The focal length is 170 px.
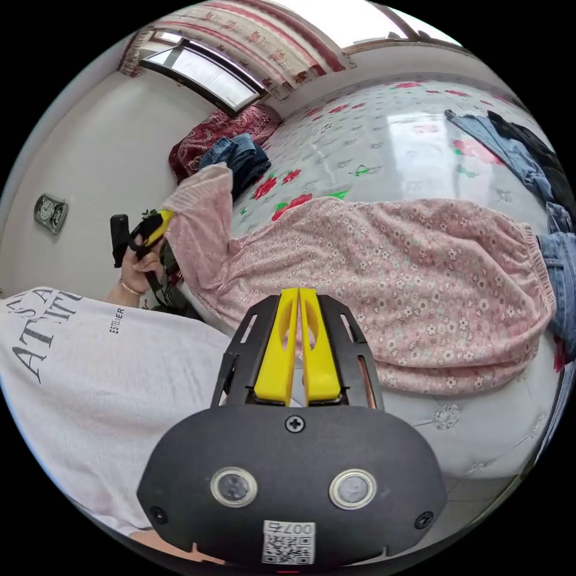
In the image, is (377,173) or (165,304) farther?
(165,304)

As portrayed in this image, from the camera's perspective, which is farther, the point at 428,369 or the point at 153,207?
the point at 153,207

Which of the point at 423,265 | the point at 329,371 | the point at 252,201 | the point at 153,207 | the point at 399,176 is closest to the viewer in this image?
the point at 329,371

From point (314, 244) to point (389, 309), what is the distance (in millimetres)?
168

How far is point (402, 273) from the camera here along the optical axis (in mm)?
171

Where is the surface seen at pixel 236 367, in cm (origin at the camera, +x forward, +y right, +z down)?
(6.8, -2.2, 3.2)

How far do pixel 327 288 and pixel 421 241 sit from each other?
13.6 centimetres

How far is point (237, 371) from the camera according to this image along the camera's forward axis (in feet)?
0.218

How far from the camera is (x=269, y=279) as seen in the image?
32.3 cm

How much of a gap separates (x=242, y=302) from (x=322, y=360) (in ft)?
1.011

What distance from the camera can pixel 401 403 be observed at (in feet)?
0.434

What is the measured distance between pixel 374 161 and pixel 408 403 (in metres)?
0.447

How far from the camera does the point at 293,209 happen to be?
32.8 centimetres

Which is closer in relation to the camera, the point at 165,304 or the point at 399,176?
the point at 399,176

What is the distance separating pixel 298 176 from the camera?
458 millimetres

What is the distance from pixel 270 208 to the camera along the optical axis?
482 mm

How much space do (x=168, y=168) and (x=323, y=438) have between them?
1952 mm

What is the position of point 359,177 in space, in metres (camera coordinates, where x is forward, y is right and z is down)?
(0.293, 0.157, -0.247)

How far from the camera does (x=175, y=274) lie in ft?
2.654

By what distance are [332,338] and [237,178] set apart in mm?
877

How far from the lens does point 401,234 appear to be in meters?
0.179

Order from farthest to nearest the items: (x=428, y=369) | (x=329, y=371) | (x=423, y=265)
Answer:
(x=423, y=265), (x=428, y=369), (x=329, y=371)

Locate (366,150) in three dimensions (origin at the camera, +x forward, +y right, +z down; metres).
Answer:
(0.310, 0.205, -0.363)
